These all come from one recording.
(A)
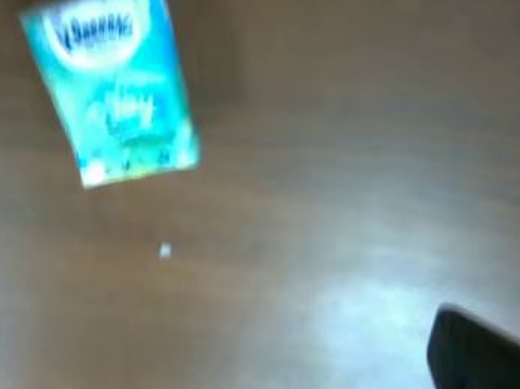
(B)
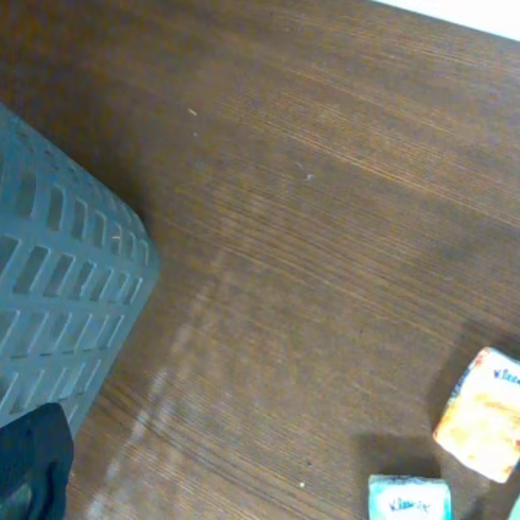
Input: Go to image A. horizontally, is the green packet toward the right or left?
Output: Left
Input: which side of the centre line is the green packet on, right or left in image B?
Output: Right
